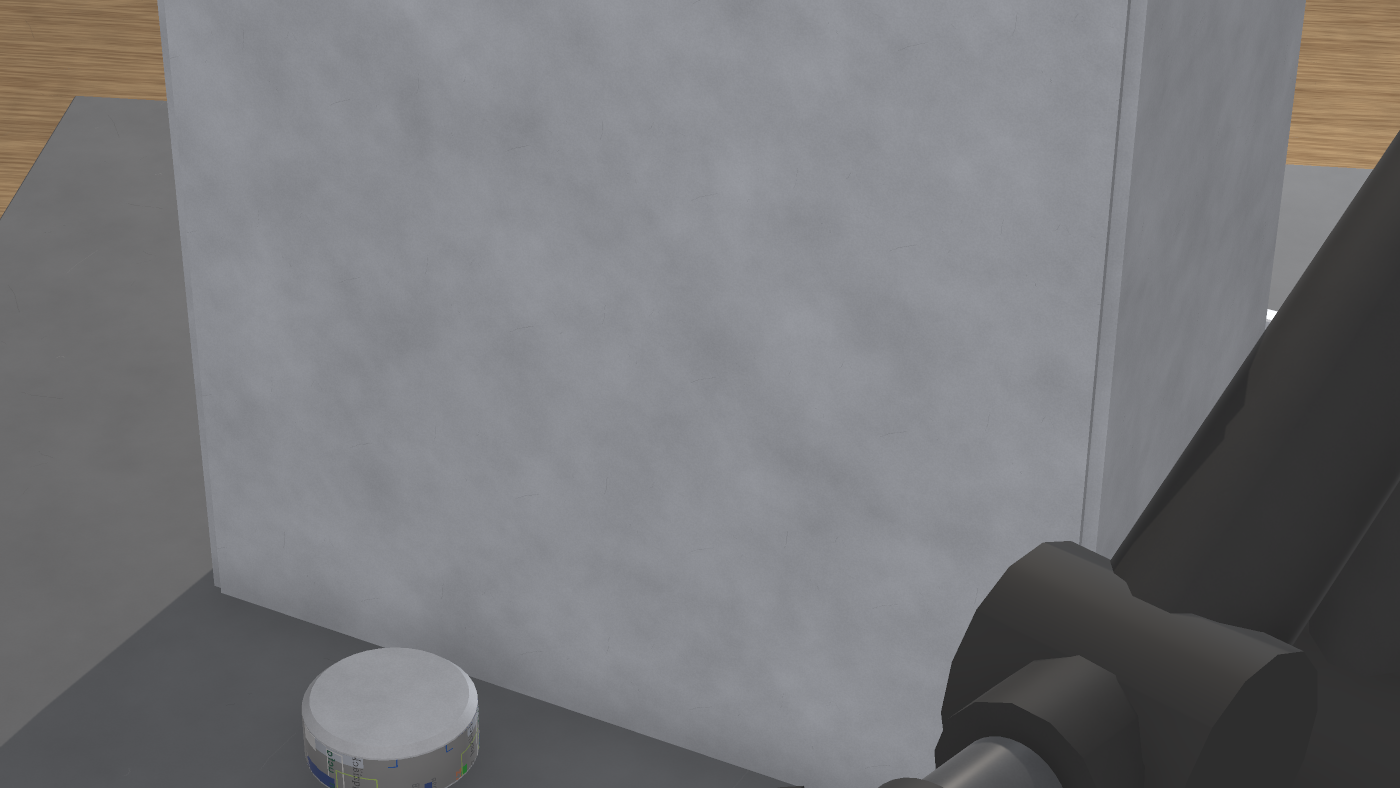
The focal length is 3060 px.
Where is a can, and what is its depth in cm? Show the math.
Position in the image: (391, 721)
Endpoints: (302, 717), (478, 717)
Span in pixels = 478 - 302 = 176 px
Actual span ≈ 8.4 cm
Distance = focal length * actual span / span in pixels = 3060 * 8.4 / 176 = 146.0 cm
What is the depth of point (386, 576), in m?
1.54
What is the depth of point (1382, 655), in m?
1.21
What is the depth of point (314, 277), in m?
1.47
